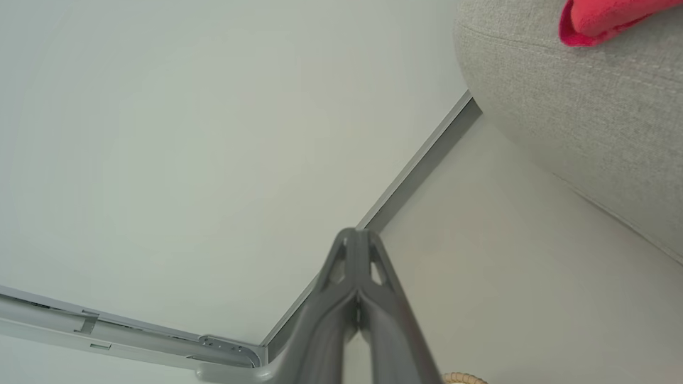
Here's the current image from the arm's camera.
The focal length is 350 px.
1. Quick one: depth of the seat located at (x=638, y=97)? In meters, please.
0.180 meters
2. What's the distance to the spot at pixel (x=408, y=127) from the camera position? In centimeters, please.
69.7 centimeters
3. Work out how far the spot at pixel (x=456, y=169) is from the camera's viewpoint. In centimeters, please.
72.8 centimeters
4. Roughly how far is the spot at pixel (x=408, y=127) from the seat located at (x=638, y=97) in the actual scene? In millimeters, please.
523 millimeters
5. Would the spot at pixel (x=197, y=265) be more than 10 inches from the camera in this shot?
yes
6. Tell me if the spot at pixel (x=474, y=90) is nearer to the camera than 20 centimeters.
no
